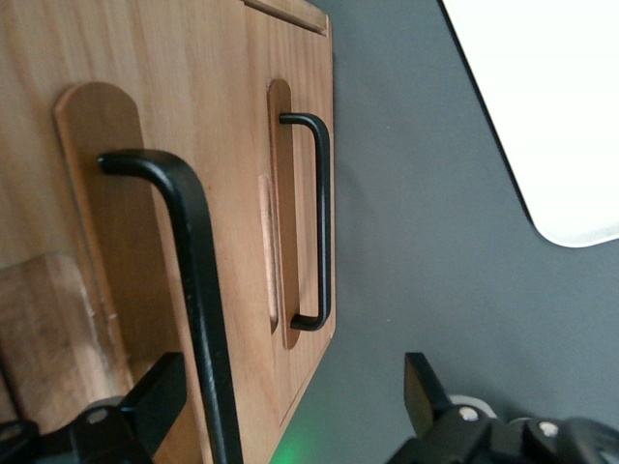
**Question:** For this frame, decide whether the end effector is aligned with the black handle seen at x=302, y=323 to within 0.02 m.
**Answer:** no

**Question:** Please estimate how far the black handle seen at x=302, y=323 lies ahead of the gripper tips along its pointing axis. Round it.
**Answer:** about 14 cm

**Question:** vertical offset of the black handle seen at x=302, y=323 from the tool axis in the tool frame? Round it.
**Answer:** down by 4 cm

